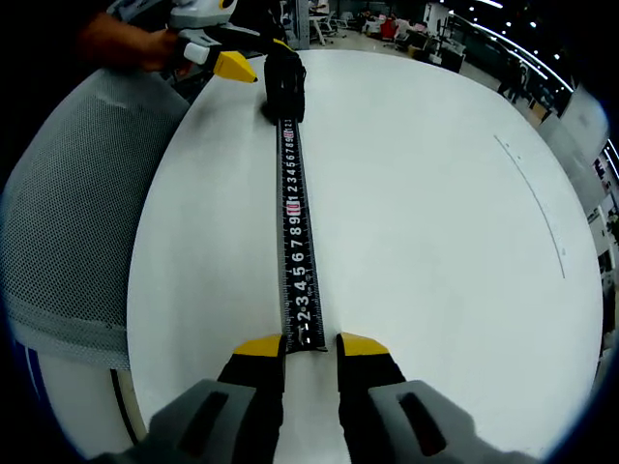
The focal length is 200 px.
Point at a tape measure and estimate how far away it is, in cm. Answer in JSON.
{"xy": [304, 331], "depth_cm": 12.0}
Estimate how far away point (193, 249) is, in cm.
15.7
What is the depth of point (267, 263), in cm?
15.2
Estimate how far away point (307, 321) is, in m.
0.123
